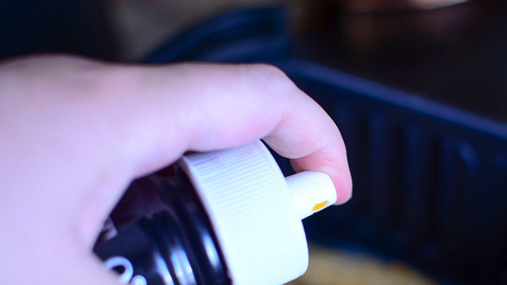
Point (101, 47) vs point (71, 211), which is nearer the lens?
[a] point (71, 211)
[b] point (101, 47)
a
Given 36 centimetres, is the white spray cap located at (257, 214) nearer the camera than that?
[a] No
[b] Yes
b
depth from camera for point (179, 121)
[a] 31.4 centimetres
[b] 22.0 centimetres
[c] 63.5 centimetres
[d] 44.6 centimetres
b
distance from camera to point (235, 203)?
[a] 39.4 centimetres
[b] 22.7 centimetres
b
